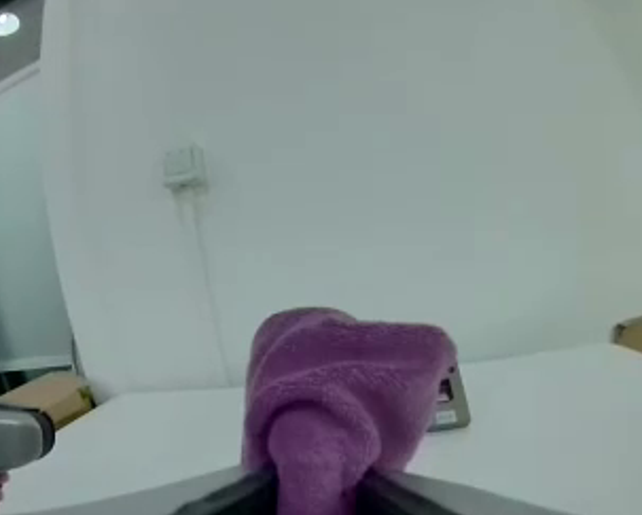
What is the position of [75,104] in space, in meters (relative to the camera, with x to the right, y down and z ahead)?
(-0.605, -0.407, 0.667)

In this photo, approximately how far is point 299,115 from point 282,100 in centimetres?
5.2

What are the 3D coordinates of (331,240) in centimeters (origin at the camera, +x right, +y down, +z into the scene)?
(2.3, -3.8, 70.4)

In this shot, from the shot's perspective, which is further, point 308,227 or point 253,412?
point 308,227

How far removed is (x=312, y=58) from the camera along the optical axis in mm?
689

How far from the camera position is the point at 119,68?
26.55 inches

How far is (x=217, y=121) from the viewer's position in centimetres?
69.0

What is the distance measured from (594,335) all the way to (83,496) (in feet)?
3.94

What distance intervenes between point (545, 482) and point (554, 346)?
2.017 ft

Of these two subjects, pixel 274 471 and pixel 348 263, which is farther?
pixel 348 263

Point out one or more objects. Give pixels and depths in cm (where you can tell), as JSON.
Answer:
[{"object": "white desk", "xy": [623, 437]}, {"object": "purple cloth", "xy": [337, 386], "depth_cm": 9.9}]

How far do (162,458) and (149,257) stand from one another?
0.45m

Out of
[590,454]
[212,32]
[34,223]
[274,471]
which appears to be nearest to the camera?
[274,471]

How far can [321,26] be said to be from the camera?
686mm

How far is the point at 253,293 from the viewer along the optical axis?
70.2cm

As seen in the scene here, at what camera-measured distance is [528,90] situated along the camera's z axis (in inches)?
27.71

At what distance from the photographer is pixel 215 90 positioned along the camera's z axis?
0.69 m

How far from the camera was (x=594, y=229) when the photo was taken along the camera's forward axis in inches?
28.52
